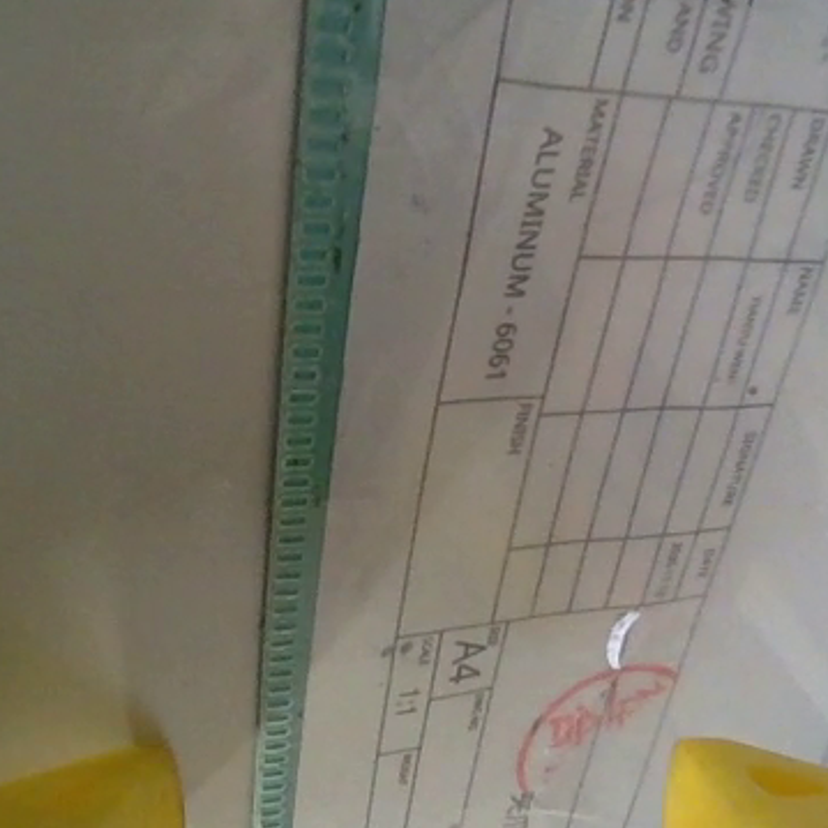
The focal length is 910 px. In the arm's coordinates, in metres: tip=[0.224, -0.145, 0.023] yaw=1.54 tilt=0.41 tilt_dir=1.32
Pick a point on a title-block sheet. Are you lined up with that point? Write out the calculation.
Title-block sheet: at (635, 358)
Going straight down, the gripper lands at: (389, 727)
Error right in the image ≈ 0.026 m
Error up in the image ≈ 0.041 m
Image right, in the arm's axes = (cos(yaw), sin(yaw)) = (cos(1.54), sin(1.54)) = (0.031, 1.000)
Image up, in the arm's axes = (-sin(yaw), cos(yaw)) = (-1.000, 0.031)
Move = error right × image right + error up × image up = 0.026 × (0.031, 1.000) + 0.041 × (-1.000, 0.031) = (-0.040, 0.027) m
Target = tip + move = (0.224, -0.145) + (-0.040, 0.027) = (0.184, -0.118) m
Distance to move = √((-0.040)² + 0.027²) = 0.048 m
Lined up (within 0.02 m)? 0.048 ≥ 0.02, so no
